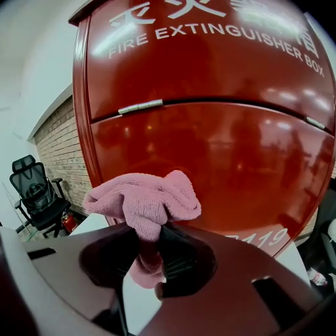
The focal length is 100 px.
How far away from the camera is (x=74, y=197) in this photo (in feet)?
2.97

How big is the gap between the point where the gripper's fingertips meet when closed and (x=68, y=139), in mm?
1039

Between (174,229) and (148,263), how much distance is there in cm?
6.0

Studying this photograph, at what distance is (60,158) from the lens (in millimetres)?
716

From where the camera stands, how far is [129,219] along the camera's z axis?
70 millimetres

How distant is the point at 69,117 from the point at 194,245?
1.06m

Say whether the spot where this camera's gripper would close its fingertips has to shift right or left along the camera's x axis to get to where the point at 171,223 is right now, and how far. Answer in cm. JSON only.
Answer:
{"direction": "right", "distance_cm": 2.9}

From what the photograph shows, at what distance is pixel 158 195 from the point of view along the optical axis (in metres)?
0.07

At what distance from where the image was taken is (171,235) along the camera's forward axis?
2.73 inches

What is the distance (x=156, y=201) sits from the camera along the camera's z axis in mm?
69

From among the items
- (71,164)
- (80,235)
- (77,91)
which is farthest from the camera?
(71,164)

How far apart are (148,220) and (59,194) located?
1.58 meters

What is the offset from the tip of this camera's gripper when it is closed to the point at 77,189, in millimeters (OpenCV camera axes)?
(-990, 180, 721)

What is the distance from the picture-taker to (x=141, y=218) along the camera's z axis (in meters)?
0.07

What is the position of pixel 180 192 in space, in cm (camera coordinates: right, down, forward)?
(1.1, 1.9, 8.0)

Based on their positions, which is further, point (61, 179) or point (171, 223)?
point (61, 179)

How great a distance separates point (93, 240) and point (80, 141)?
10.4 cm

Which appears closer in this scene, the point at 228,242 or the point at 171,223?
the point at 228,242

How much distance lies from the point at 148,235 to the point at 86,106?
0.455 feet

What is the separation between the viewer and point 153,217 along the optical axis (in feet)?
0.23

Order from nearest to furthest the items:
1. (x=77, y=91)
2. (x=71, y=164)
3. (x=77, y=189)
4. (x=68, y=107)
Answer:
(x=77, y=91), (x=68, y=107), (x=71, y=164), (x=77, y=189)

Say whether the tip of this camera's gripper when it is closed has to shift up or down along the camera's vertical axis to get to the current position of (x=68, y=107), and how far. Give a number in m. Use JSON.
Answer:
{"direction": "up", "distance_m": 0.584}

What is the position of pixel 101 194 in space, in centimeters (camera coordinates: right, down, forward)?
(-6.4, 2.6, 8.0)

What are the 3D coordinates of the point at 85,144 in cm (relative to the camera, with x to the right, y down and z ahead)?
(-9.2, -2.8, 8.6)

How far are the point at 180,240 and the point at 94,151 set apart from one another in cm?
11.4

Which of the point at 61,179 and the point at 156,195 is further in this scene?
the point at 61,179

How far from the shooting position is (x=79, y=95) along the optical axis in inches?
2.66
